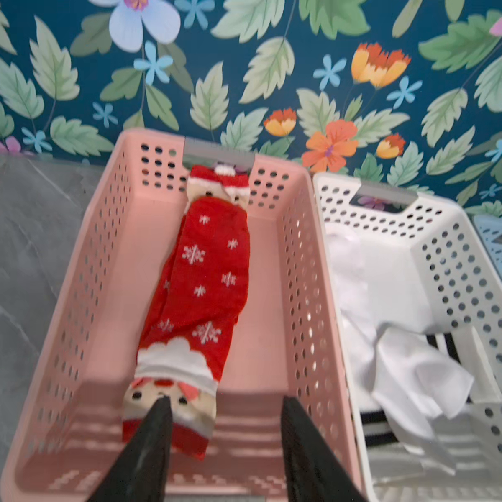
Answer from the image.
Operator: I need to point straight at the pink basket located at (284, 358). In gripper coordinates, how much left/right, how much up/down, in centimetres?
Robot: 5.6 cm to the right; 13.7 cm down
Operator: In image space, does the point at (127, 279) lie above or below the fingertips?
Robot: above
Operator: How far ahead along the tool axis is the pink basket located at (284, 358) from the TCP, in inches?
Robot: approx. 6.0 in
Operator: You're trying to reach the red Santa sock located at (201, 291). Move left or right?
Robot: left
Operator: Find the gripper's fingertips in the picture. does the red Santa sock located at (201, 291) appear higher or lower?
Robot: higher
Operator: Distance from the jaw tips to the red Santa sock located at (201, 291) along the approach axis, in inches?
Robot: approx. 6.9 in
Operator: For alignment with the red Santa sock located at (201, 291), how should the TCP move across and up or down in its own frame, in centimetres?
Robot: 3.1 cm to the left; 7.4 cm down
